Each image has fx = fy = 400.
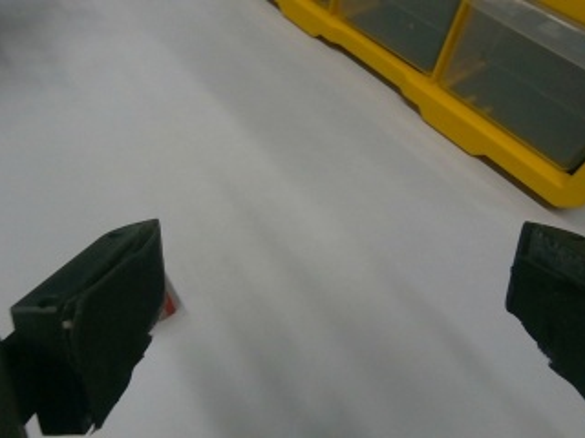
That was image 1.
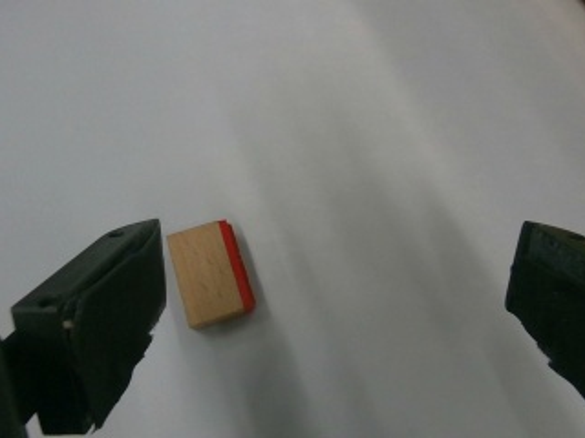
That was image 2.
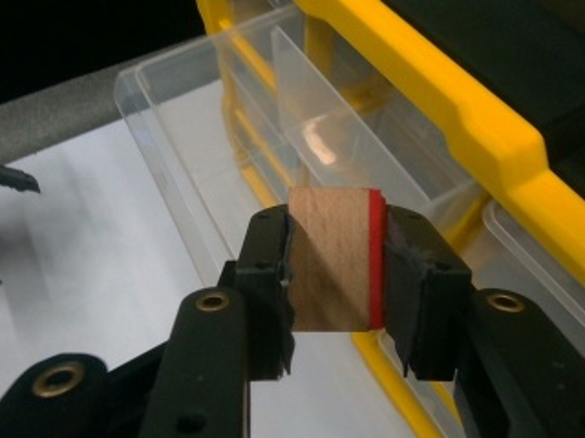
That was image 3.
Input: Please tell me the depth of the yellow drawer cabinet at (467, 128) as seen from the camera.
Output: Maybe 12.6 cm.
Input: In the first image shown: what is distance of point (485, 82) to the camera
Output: It's roughly 27.4 cm from the lens.
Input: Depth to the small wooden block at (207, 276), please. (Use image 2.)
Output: About 14.4 cm from the camera.
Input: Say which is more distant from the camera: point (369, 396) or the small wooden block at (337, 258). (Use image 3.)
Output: My answer is point (369, 396).
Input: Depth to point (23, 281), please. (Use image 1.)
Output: 21.7 cm or so.
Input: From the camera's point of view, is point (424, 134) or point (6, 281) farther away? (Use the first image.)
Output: Point (424, 134), by depth.
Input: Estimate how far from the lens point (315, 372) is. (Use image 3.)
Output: It's roughly 38.2 cm from the lens.
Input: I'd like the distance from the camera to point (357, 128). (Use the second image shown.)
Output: Its depth is about 18.9 cm.
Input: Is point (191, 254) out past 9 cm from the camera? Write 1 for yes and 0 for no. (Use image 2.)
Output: 1
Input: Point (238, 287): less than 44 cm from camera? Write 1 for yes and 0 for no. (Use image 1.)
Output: 1
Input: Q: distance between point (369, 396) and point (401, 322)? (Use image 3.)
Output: Straight line: 32.6 cm.
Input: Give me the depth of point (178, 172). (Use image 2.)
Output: Its depth is about 17.3 cm.
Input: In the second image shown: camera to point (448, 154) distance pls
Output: 18.8 cm from the camera.
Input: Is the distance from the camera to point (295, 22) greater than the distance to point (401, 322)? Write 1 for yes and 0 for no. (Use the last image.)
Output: 1
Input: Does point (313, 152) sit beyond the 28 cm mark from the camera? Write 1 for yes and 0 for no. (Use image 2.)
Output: 0
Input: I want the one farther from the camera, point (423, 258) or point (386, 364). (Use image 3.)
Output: It would be point (386, 364).
